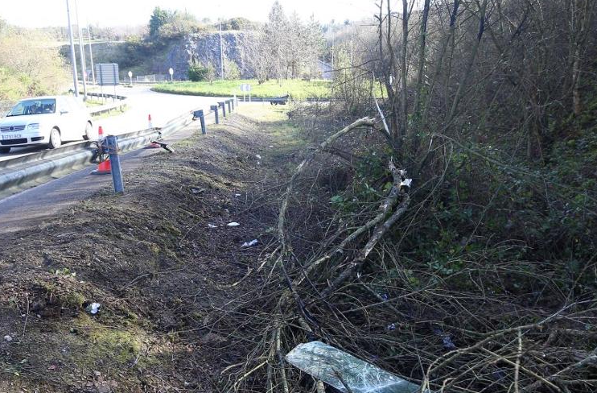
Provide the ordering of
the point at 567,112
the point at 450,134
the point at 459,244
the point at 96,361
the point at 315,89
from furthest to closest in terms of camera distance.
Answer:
the point at 315,89 → the point at 567,112 → the point at 450,134 → the point at 459,244 → the point at 96,361

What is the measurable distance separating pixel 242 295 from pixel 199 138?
9960mm

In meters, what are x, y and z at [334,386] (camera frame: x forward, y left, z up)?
(3.30, -0.23, -1.24)

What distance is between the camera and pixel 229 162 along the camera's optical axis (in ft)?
38.7

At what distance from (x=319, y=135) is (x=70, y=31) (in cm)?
1863

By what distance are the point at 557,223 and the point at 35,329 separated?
4.97 m

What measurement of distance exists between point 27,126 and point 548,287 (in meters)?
13.9

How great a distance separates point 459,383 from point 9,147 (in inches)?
585

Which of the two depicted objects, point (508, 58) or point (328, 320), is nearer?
point (328, 320)

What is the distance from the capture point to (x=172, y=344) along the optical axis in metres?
4.01

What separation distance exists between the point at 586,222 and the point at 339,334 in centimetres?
288

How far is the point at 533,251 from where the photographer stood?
548cm

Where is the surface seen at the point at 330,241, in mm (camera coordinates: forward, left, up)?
(5532, -331, -490)

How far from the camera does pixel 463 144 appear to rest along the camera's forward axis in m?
6.46

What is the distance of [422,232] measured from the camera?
243 inches

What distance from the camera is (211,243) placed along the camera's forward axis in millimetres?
6521

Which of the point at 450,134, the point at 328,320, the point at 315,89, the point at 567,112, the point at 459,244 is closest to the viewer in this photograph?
the point at 328,320

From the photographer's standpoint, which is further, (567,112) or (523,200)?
(567,112)

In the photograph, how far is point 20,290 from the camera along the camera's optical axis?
376cm

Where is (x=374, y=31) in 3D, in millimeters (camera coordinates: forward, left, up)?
(10205, -1465, 3243)

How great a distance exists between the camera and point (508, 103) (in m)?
8.82

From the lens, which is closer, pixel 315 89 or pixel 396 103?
pixel 396 103

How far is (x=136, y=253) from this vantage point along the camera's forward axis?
520 cm
